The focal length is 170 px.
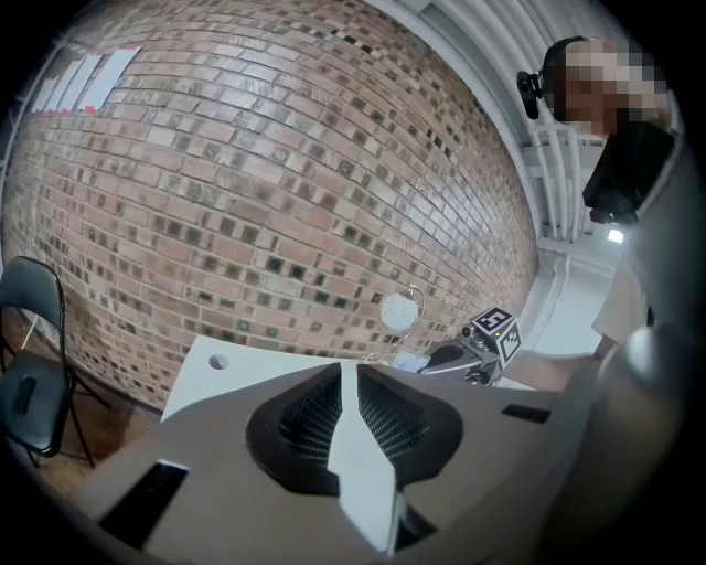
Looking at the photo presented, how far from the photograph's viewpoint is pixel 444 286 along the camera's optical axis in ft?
2.749

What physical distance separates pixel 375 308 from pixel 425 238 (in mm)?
375

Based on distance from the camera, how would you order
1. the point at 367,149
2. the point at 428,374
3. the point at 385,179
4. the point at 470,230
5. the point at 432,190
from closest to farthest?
the point at 428,374, the point at 367,149, the point at 385,179, the point at 432,190, the point at 470,230

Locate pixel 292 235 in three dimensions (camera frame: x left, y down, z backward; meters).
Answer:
(0.173, -0.134, -0.486)

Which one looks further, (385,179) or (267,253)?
(385,179)

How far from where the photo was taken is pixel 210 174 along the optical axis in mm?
339

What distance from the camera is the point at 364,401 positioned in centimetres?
9.6

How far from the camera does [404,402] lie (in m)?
0.063

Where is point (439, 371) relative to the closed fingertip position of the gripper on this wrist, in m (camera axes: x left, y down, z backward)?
(-0.130, 0.088, -0.108)

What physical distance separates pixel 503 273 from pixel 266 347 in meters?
1.834

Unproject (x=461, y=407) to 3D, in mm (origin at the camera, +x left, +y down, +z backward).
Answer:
(-42, 49, -47)

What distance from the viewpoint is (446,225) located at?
711 mm

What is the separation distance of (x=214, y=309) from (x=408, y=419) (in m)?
0.618

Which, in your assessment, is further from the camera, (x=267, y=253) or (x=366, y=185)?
(x=366, y=185)

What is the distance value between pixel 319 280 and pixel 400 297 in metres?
0.289

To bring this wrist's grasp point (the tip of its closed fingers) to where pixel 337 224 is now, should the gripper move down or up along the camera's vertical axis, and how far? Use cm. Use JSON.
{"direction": "up", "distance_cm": 23.2}

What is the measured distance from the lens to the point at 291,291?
540mm

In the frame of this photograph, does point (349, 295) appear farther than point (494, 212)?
No

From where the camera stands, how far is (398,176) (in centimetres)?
54.5

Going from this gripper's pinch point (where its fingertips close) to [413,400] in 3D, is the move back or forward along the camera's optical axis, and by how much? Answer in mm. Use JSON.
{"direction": "back", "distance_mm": 50}

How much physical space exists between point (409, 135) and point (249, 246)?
707mm

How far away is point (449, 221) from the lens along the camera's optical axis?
710 millimetres

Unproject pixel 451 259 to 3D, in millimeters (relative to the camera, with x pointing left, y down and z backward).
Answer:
(-542, -103, -799)

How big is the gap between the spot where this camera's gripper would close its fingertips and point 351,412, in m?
0.482

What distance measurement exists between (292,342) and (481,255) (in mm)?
1199

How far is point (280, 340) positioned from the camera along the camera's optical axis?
582 mm

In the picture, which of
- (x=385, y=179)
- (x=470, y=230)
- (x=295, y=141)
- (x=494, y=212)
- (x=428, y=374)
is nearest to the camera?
(x=428, y=374)
